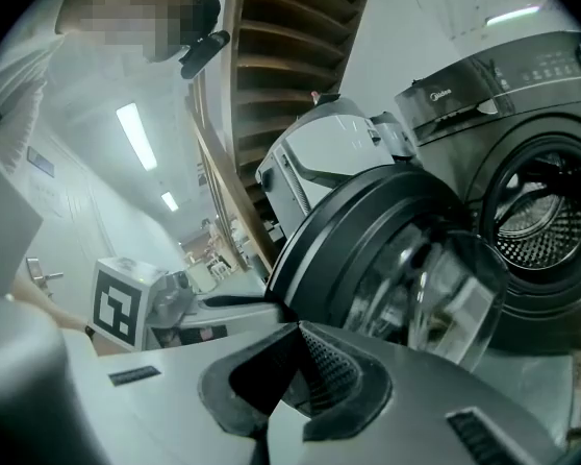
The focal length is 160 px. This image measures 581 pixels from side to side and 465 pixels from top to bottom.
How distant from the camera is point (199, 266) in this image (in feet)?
10.789

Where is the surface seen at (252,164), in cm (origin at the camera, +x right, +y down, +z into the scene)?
(-38.0, -68.0, 150.3)

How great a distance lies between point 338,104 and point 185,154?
2938 mm

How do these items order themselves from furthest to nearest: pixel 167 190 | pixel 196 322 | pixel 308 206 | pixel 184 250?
pixel 184 250
pixel 167 190
pixel 308 206
pixel 196 322

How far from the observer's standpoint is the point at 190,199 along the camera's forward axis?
3749 mm

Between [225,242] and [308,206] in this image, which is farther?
[225,242]

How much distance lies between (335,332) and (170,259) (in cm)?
356.0

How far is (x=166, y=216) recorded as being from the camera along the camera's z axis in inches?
128.69

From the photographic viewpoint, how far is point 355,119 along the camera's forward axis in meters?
0.565

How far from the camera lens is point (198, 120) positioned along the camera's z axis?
1283 millimetres

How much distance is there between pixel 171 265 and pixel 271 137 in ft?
9.200

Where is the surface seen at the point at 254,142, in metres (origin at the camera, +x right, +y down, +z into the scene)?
(-0.346, -0.858, 1.395)

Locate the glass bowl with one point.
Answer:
[454, 291]

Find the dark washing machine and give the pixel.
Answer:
(532, 177)

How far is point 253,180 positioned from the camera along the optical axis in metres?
1.687

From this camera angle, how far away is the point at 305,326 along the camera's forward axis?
0.308 feet

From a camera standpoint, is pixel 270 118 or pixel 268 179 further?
pixel 270 118

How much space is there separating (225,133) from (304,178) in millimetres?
1026

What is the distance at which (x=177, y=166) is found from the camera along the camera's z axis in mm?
2580
